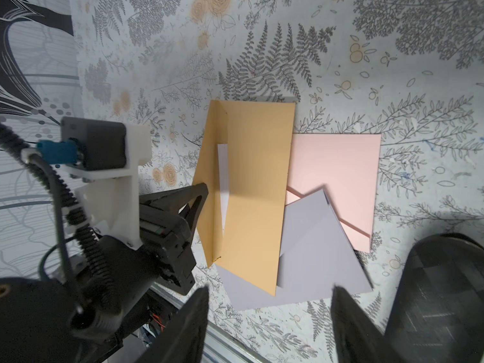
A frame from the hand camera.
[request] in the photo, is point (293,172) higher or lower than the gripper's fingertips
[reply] Point (293,172) is higher in the photo.
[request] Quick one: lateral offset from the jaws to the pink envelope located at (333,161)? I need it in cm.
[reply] 6.5 centimetres to the right or so.
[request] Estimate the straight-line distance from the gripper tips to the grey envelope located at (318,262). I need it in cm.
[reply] 16.8 centimetres in a straight line.
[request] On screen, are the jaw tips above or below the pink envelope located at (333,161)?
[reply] In the picture, the jaw tips are below the pink envelope located at (333,161).
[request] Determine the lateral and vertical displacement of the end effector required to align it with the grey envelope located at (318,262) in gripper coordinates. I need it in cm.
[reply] Shift 5.5 centimetres to the right and 10.6 centimetres down.
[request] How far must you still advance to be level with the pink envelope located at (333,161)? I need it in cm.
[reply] 14.7 centimetres forward.
